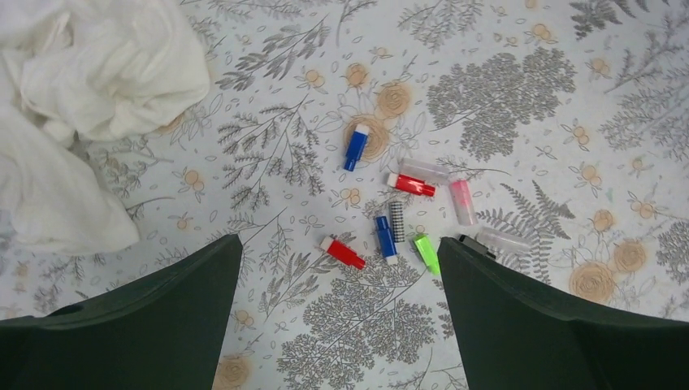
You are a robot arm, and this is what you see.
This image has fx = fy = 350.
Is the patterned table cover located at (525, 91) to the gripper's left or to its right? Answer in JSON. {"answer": "right"}
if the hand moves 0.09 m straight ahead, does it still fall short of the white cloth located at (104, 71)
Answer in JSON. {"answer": true}
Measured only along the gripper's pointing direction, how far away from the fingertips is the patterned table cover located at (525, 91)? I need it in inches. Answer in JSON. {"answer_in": 7.3}
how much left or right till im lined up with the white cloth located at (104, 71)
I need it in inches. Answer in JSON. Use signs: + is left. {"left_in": 6.9}
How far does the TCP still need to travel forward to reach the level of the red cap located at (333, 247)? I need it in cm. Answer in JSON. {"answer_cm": 7.7}
